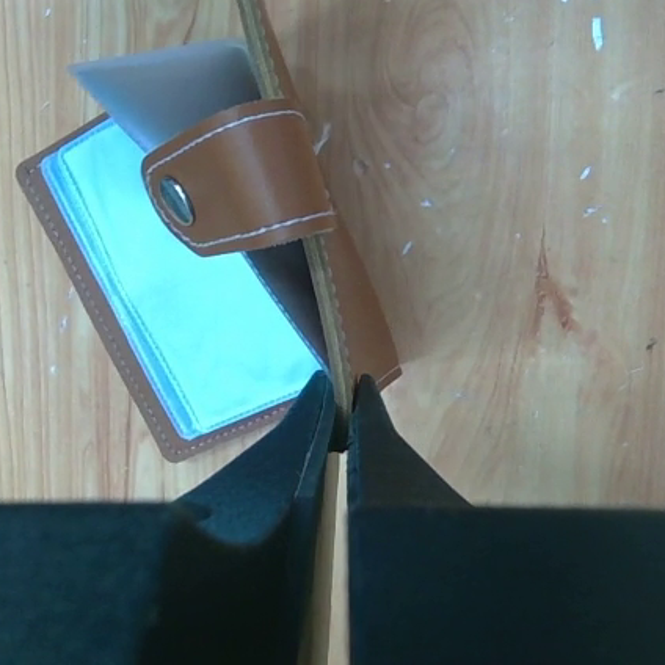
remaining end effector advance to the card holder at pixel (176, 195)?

~0.010 metres

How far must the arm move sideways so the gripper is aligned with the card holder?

Left 0.029 metres

